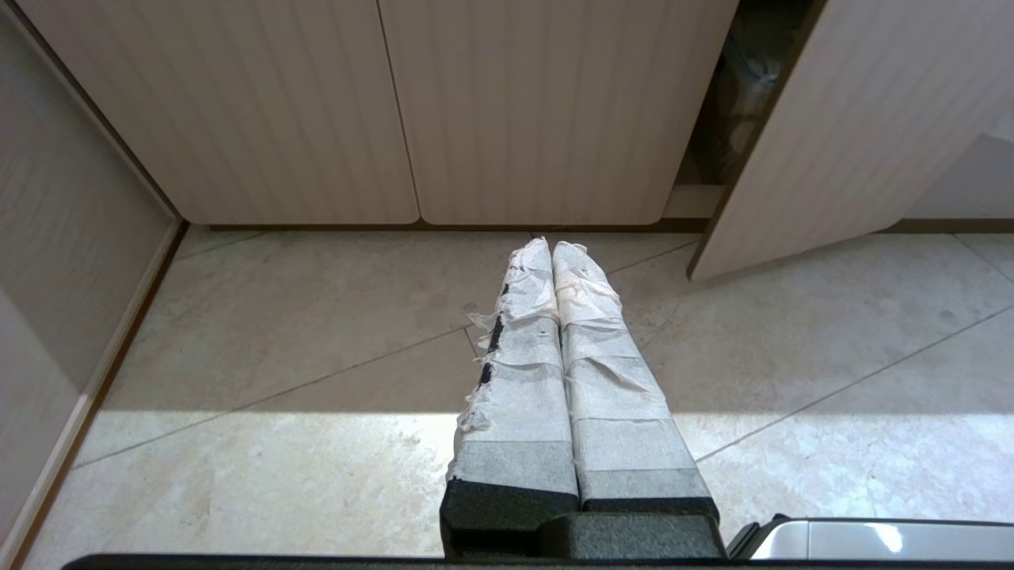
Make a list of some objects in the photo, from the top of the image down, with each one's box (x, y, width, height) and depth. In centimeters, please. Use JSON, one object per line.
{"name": "beige wooden cabinet", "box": [19, 0, 399, 224], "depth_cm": 73.5}
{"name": "beige wooden cabinet", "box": [690, 0, 324, 279], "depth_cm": 67.5}
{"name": "beige wooden cabinet", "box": [380, 0, 356, 224], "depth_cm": 73.7}
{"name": "beige wooden cabinet", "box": [0, 4, 178, 564], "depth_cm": 77.5}

